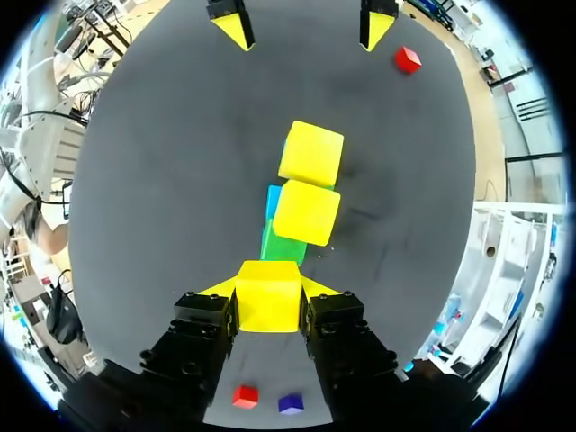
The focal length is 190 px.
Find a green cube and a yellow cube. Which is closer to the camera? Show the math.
Green cube: at (276, 247), depth ≈ 12.9 cm
Yellow cube: at (312, 148), depth ≈ 9.8 cm
Depths: 9.8 < 12.9
Closer to the camera: yellow cube
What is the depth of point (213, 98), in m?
0.178
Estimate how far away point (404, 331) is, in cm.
20.4
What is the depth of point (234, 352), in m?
0.193
